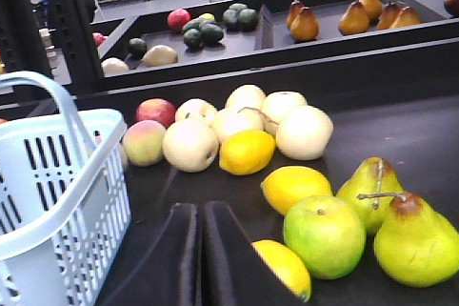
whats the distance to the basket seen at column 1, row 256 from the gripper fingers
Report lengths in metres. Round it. around 0.30 metres
